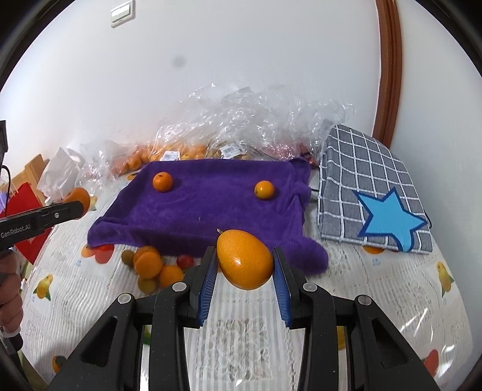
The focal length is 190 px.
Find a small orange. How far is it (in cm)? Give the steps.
Pixel: (163, 181)
Edge pixels: (162, 171), (162, 192)
Size in pixels = 192 - 171 = 21 px
Real size ~ 4.1 cm
Distance from the camera = focal length * real size / size in pixels = 190 * 4.1 / 21 = 37.1 cm
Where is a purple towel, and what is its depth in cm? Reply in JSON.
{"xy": [211, 196], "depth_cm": 34.2}
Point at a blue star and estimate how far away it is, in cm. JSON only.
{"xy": [389, 219], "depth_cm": 24.8}
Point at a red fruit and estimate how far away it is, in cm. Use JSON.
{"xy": [184, 261], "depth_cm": 22.3}
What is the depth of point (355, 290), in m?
0.191
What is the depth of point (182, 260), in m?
0.223
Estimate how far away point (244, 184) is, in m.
0.368
